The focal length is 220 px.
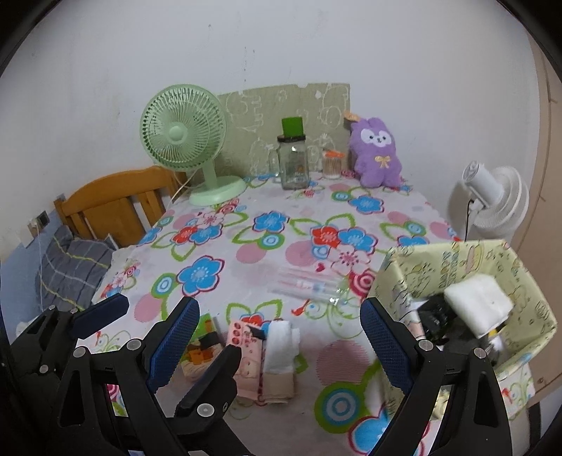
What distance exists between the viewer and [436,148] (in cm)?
55.3

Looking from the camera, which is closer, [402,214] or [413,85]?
[402,214]

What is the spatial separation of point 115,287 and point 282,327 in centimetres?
33.7

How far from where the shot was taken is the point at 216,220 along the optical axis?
1.555ft

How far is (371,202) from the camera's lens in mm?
462

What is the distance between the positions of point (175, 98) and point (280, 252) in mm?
394

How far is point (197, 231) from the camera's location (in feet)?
1.475

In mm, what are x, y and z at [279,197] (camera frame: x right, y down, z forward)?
(0, -105, 526)

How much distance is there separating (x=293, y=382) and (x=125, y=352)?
6.78 inches

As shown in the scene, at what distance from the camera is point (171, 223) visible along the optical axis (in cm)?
49.8

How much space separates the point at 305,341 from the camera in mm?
227

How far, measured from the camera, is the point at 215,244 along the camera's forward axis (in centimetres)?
40.1

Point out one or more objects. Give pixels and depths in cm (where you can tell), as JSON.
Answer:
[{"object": "white rolled cloth", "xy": [281, 345], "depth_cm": 21.4}, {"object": "purple plush bunny", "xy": [378, 154], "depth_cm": 48.9}, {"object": "wooden headboard", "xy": [116, 203], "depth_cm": 72.5}, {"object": "glass jar", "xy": [293, 164]}, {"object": "clear plastic case", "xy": [305, 284]}, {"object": "pink printed cloth", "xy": [245, 354]}]

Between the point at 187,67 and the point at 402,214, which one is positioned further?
the point at 187,67

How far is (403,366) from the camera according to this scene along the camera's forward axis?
6.2cm

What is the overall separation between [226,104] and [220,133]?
0.695 feet

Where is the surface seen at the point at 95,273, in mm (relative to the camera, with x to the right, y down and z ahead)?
(-746, 135, 635)
